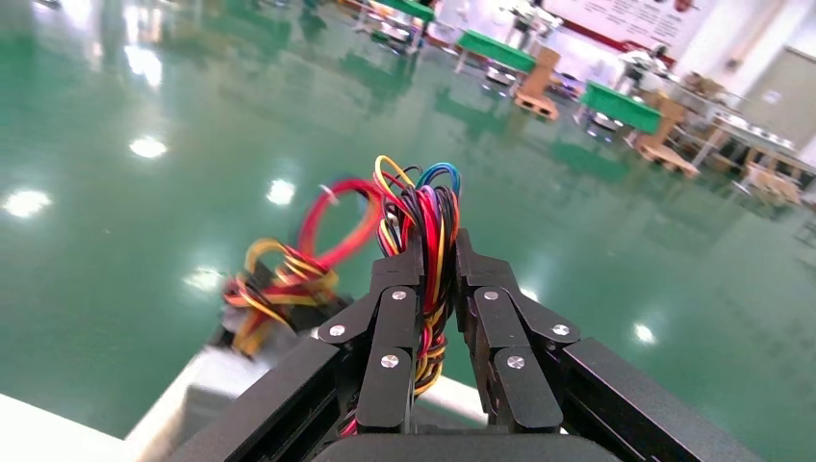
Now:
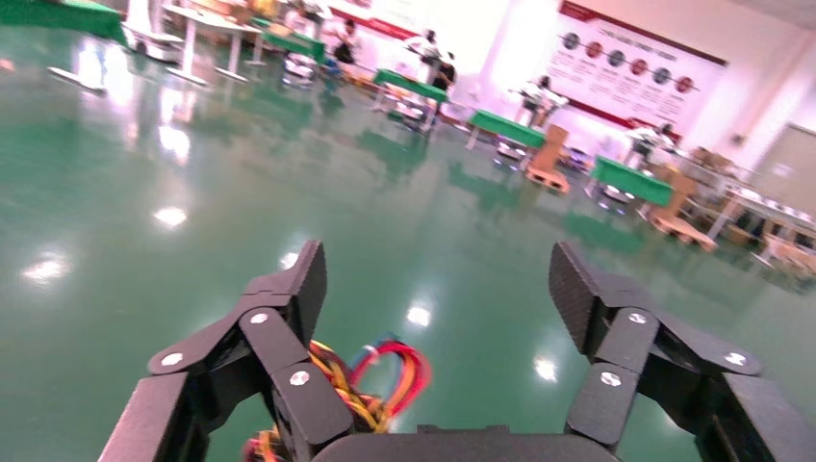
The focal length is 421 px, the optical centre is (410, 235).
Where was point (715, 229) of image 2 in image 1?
[699, 157]
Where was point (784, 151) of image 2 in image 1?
[777, 77]
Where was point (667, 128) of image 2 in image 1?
[661, 51]
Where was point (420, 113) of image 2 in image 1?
[405, 34]
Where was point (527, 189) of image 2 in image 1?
[516, 115]
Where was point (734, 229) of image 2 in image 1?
[718, 157]
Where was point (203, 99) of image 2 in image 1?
[171, 16]
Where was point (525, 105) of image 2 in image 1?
[517, 25]
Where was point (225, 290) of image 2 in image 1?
[211, 215]
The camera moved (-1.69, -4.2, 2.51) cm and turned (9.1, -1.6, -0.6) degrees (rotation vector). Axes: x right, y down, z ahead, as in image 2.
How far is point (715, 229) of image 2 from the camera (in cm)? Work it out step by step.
Same point in image 1: (699, 157)
Lens distortion: small
With the camera's turn undone = (699, 157) rotated by (-9.1, 1.6, 0.6) degrees = (712, 227)
Disparity in x = 712 - 715 = -3 px, too small to triangulate
Depth by eye ~ 668.6 cm
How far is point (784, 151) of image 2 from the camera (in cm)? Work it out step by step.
Same point in image 1: (777, 77)
Lens distortion: small
With the camera's turn undone = (777, 77) rotated by (-9.1, 1.6, 0.6) degrees = (782, 150)
Disparity in x = 782 - 784 = -2 px, too small to triangulate
Depth by eye ~ 710.8 cm
